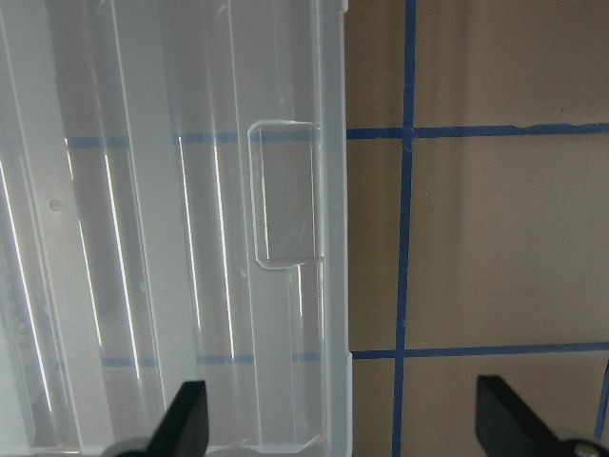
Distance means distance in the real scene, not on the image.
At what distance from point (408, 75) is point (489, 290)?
239mm

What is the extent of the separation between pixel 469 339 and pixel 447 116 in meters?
0.241

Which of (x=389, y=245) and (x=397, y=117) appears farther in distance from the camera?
(x=389, y=245)

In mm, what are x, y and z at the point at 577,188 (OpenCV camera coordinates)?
(273, -40, 445)

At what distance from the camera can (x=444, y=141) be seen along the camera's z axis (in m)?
0.431

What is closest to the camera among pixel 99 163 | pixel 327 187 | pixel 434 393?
pixel 327 187

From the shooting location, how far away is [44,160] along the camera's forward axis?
428 mm

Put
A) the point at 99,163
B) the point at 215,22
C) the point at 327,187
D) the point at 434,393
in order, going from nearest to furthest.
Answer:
the point at 327,187, the point at 215,22, the point at 99,163, the point at 434,393

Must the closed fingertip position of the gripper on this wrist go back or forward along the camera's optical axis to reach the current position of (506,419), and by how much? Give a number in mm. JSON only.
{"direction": "back", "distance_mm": 37}

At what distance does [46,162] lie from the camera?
42.9 cm

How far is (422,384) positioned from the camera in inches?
19.67

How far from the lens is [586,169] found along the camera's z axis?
44.0cm

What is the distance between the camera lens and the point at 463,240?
0.457m

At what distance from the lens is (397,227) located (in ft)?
1.485

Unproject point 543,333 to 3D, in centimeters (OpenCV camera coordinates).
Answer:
(26.1, 11.6, 48.5)

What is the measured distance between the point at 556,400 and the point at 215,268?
1.364ft

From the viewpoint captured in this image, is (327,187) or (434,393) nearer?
(327,187)

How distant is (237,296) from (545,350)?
34.6 centimetres

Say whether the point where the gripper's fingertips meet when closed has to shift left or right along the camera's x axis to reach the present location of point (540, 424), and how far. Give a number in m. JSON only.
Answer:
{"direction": "right", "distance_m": 0.049}

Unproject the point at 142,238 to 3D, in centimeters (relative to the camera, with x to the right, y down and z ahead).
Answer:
(-16.8, 1.0, 45.2)

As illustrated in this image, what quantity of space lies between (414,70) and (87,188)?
0.337 meters

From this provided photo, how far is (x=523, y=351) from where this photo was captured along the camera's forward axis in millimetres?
491

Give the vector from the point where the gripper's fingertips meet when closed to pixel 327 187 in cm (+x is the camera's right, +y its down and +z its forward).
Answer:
(0.1, -8.2, 10.1)

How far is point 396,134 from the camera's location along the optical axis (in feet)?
1.408

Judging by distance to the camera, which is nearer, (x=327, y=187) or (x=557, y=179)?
(x=327, y=187)

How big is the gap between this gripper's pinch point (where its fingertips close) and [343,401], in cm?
17.2

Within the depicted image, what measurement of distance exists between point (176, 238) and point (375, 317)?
0.226m
